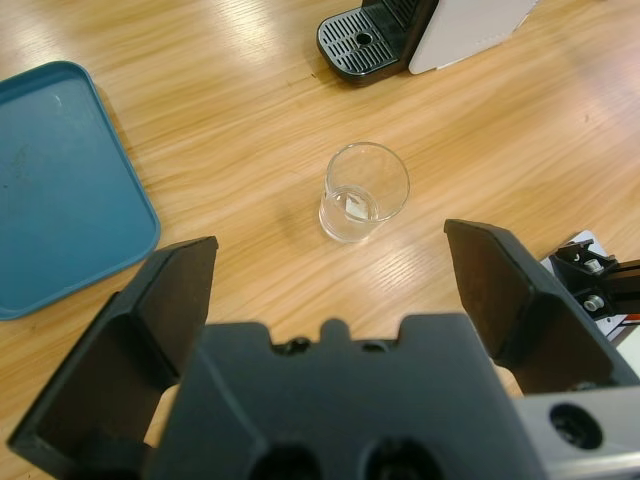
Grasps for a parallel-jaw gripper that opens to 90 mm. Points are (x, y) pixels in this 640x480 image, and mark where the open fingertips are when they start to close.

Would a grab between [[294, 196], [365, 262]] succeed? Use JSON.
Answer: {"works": false, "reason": "slips"}

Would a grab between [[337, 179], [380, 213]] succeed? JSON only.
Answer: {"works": false, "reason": "too_narrow"}

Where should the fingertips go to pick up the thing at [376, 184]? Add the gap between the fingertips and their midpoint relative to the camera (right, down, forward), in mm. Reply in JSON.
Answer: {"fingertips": [[320, 166], [402, 218]], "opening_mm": 90, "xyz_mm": [33, -62, 276]}

